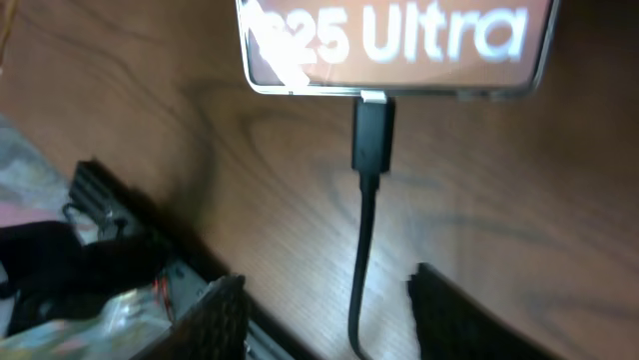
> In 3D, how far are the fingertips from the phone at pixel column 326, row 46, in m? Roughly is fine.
0.07 m away.
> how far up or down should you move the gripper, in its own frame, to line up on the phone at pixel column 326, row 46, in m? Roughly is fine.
Move 0.07 m up.
